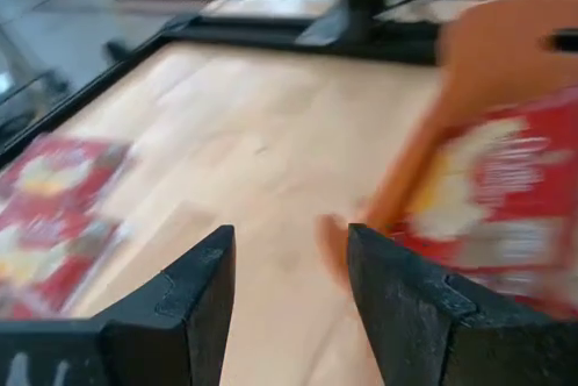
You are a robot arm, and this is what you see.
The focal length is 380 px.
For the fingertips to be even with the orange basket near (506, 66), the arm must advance 0.206 m.
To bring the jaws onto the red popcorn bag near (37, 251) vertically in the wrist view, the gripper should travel 0.133 m down.
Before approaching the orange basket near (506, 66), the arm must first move 0.182 m right and 0.039 m up.
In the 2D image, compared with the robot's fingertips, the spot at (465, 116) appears higher.
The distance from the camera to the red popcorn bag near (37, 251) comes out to 0.361 m.
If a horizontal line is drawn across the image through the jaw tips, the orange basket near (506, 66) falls above it.
